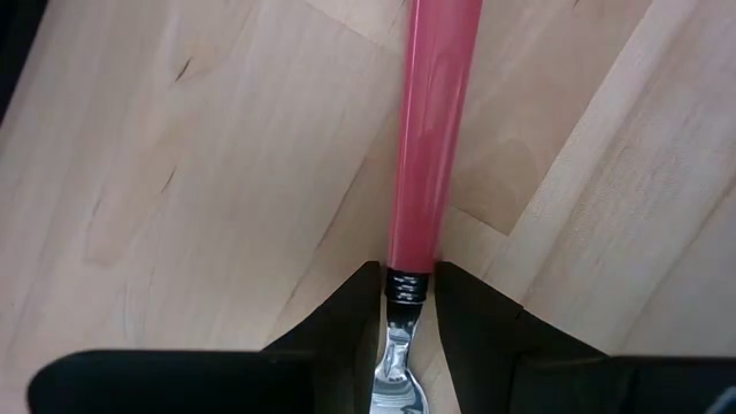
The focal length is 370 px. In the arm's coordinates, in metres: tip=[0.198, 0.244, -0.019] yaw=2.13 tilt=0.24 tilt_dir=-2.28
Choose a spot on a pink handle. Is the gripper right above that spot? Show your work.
Pink handle: at (431, 127)
Spot straight below the gripper: (405, 275)
Error right in the image: about 0.007 m
Error up in the image: about 0.042 m
Image right, in the arm's axes = (cos(yaw), sin(yaw)) = (cos(2.13), sin(2.13)) = (-0.531, 0.848)
Image up, in the arm's axes = (-sin(yaw), cos(yaw)) = (-0.848, -0.531)
Move = error right * image right + error up * image up = 0.007 * (-0.531, 0.848) + 0.042 * (-0.848, -0.531) = (-0.039, -0.016) m
Goal = tip + move = (0.198, 0.244) + (-0.039, -0.016) = (0.159, 0.228) m
Distance to move = sqrt((-0.039)^2 + (-0.016)^2) = 0.042 m
Lined up (within 0.02 m)? 0.042 >= 0.02, so no
